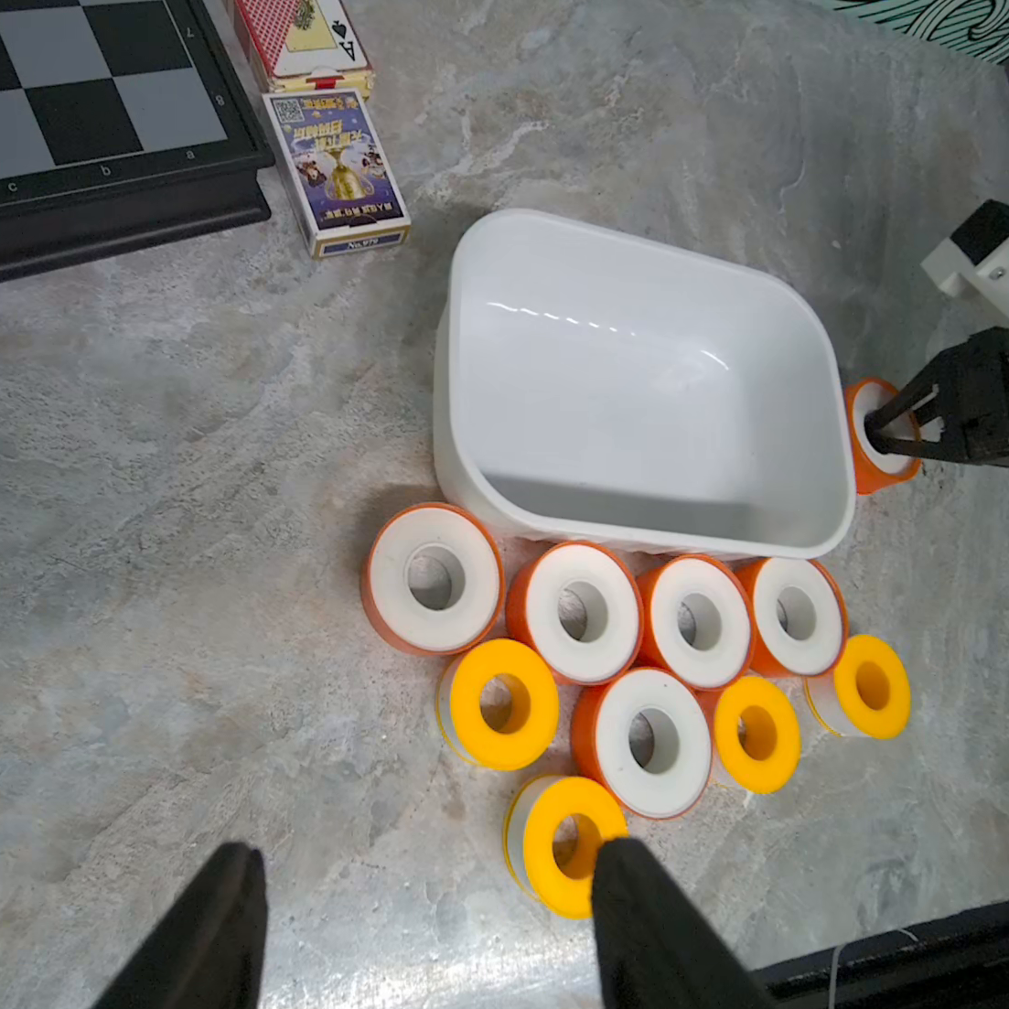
- width of the white tub at (639, 398) (millimetres): 168
- distance from the orange-sided roll at (792, 592) to the white tub at (639, 398) (millimetres): 145
